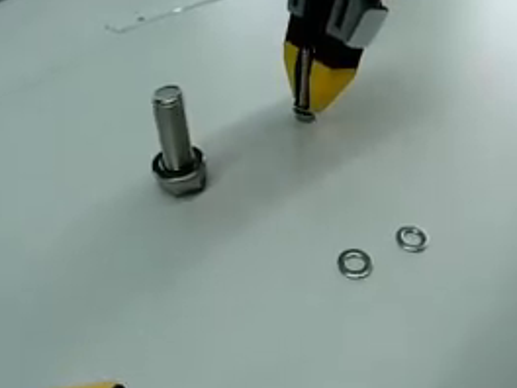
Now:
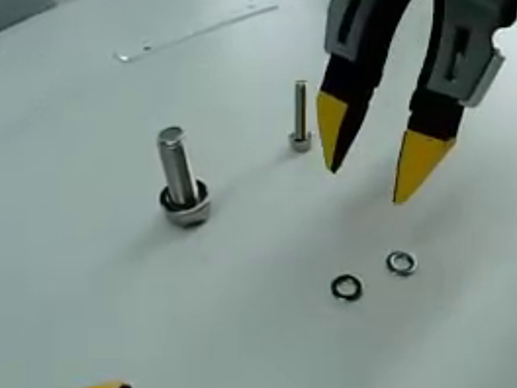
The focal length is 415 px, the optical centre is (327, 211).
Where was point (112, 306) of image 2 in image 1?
[98, 280]
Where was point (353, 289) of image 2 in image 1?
[361, 264]
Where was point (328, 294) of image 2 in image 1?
[334, 271]
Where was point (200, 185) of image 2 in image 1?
[196, 151]
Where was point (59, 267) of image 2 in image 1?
[42, 238]
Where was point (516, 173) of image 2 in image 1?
out of view
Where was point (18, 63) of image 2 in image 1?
[7, 35]
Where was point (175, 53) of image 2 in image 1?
[170, 25]
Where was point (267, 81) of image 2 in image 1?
[262, 51]
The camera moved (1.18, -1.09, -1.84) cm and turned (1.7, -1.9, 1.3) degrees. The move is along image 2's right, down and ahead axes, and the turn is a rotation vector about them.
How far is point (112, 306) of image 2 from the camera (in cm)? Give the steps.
In image 1: (98, 280)
Lens distortion: too large to triangulate
Depth ≈ 22.4 cm
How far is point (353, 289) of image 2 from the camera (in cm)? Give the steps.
In image 1: (361, 264)
Lens distortion: small
Corrected for the turn = (361, 264) rotated by (-1.7, 1.9, -1.3) degrees = (376, 276)
Parallax in x = 376 − 353 = 23 px
Pixels from centre = 376 − 327 = 49 px
Depth = (focal length × move right − pixels from centre × move ahead) ÷ parallax = (415 × 1.18 − 49 × (-1.84)) ÷ 23 = (489.7 − (-90.16)) ÷ 23 = 579.86 ÷ 23 = 25.2 cm
